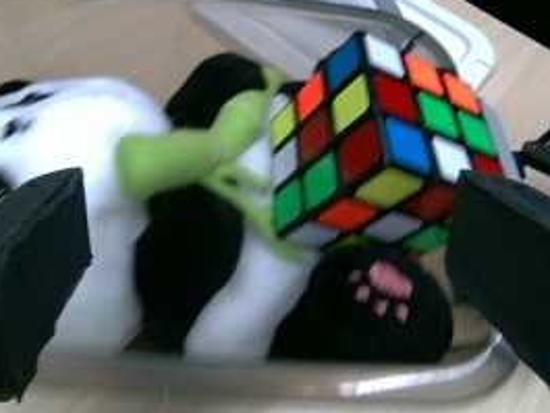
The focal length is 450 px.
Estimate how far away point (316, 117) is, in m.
0.161
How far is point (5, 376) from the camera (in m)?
0.066
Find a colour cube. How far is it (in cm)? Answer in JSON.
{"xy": [382, 127], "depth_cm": 13.0}
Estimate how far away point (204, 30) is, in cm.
21.6
